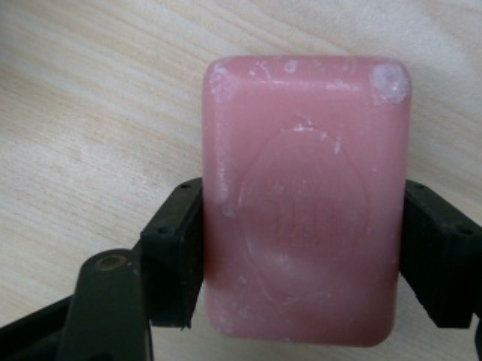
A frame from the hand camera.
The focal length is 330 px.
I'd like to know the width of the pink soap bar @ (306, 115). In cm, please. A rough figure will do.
Around 5 centimetres.
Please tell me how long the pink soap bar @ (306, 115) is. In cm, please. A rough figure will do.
Around 7 centimetres.
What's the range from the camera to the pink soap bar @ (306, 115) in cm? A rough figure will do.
Around 7 centimetres.
